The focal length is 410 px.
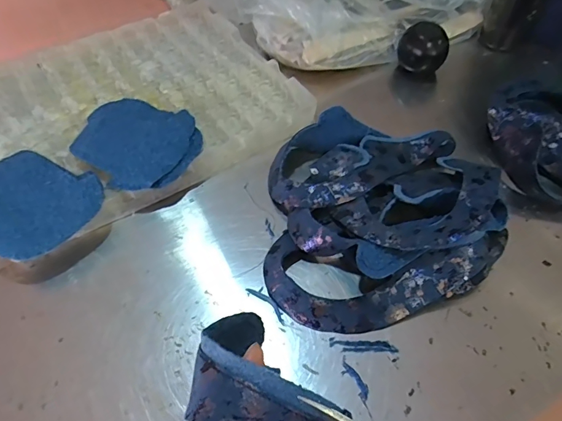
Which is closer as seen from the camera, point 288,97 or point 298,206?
point 298,206

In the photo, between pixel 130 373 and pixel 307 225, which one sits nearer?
pixel 130 373

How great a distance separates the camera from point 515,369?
398mm

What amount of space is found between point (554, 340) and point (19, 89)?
2.634 ft

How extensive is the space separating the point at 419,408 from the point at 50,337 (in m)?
0.384

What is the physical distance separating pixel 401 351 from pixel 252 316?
0.684 feet

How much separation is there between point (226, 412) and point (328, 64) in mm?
601

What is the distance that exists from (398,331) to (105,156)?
0.417 metres

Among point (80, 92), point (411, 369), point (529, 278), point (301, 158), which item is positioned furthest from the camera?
point (80, 92)

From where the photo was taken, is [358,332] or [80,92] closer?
[358,332]

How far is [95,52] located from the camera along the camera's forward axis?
0.719 meters

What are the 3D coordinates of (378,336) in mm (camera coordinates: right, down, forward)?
(104, 134, 420)

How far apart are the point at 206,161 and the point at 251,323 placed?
0.324 meters

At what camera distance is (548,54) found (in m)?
0.764

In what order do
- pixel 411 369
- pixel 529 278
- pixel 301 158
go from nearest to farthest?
pixel 411 369
pixel 529 278
pixel 301 158

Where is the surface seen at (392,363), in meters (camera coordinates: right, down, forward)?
(0.114, 0.156, 0.405)

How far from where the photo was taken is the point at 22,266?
0.489 metres

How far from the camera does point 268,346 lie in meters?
0.416

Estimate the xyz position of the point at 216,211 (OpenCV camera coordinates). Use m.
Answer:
(-0.083, 0.002, 0.533)

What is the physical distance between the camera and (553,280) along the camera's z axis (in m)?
0.461

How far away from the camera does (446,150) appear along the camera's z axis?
57.1 cm

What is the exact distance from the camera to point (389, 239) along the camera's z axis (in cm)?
43.5

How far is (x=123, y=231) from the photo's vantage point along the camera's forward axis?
0.513 meters
